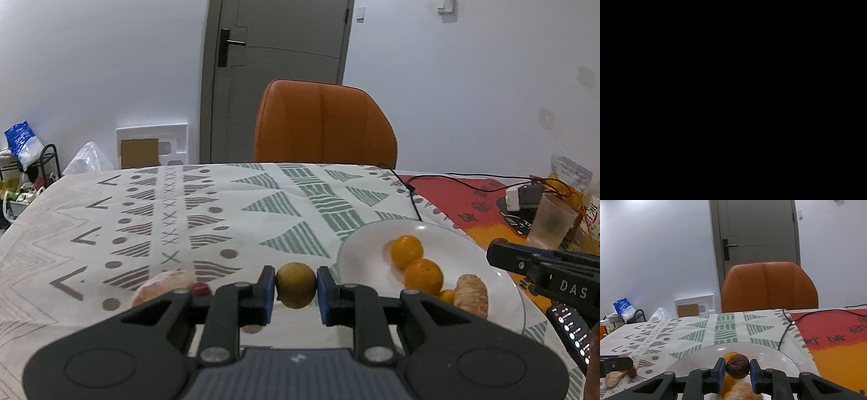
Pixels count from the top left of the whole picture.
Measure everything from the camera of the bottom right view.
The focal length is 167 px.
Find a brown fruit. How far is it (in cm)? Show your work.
Position in the image: (737, 369)
Opposite edges: (735, 379), (739, 353)
Span in the image = sqrt((739 - 735)^2 + (379 - 353)^2) = 26 px
True span: about 2.2 cm
Depth = focal length * true span / span in the image = 167 * 2.2 / 26 = 14.1 cm
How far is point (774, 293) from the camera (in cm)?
82.3
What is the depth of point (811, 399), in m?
0.063
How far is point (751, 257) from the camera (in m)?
1.630
